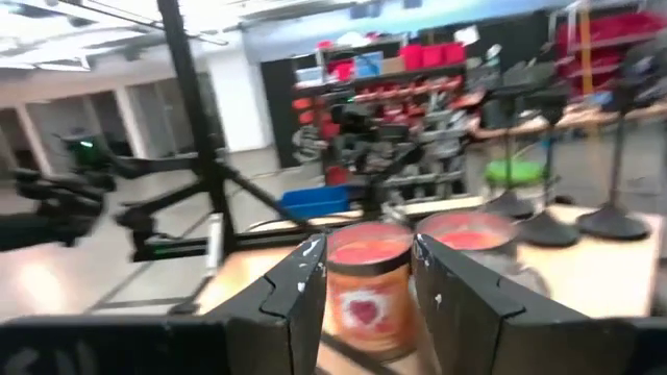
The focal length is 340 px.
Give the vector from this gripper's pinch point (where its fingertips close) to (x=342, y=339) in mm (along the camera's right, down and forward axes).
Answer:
(-5, 101, 159)

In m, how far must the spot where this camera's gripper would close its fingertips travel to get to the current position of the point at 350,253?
0.16

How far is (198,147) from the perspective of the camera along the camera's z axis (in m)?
0.78

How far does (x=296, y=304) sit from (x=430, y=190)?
258.4 cm

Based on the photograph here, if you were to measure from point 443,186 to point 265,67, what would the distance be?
11.453ft

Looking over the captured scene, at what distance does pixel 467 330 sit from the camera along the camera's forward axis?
0.07 meters

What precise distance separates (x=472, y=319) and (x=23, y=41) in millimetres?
6100

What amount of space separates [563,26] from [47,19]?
6.59 meters

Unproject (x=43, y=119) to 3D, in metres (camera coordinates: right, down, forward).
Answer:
(-4.179, -1.024, 4.750)

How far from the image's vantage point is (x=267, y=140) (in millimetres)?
5807

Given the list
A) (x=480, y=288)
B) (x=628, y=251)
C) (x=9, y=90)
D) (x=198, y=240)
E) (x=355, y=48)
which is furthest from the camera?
(x=9, y=90)

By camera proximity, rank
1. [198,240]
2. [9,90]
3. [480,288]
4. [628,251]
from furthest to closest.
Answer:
[9,90], [198,240], [628,251], [480,288]

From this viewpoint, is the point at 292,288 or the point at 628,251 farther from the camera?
the point at 628,251

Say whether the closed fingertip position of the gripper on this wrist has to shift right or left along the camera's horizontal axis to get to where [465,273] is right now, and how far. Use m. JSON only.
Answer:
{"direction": "right", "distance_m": 0.019}

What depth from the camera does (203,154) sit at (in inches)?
31.04

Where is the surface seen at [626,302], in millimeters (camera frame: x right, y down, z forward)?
(250, 96, 285)

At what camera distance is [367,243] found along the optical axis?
28.4 cm

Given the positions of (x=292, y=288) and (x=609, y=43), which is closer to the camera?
(x=292, y=288)

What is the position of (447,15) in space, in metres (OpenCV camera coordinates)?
(1.615, -2.525, 4.789)

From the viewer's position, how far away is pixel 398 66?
2333 mm

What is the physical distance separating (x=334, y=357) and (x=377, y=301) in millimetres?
63

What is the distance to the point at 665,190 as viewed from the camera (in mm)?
2491

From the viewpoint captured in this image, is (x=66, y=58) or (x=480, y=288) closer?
(x=480, y=288)

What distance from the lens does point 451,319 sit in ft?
0.25

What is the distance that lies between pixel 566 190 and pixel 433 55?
1.89 m

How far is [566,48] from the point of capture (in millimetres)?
4150

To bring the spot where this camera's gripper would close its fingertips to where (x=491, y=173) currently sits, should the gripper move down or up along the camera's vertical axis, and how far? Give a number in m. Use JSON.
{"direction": "up", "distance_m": 0.052}
